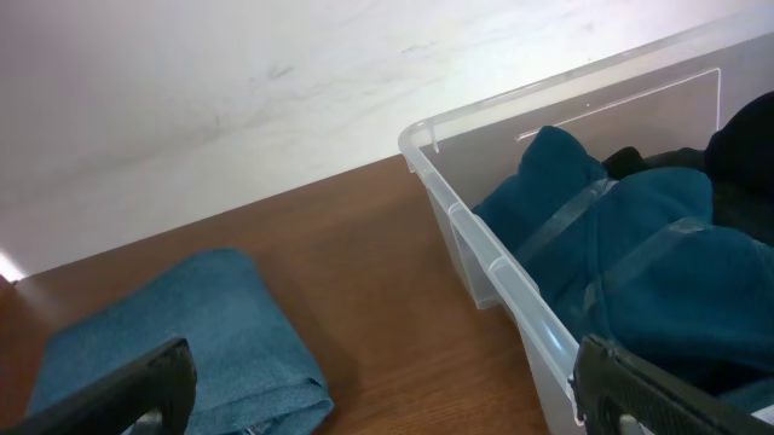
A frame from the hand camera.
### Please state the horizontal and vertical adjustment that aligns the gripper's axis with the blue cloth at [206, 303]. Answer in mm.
Left: 155 millimeters / down: 139 millimeters

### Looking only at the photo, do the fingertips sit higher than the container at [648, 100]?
No

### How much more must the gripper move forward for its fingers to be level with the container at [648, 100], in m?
0.27 meters

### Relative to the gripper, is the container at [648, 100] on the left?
No

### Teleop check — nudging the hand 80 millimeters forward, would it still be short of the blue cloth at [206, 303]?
Yes

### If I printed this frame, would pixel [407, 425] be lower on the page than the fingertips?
Yes

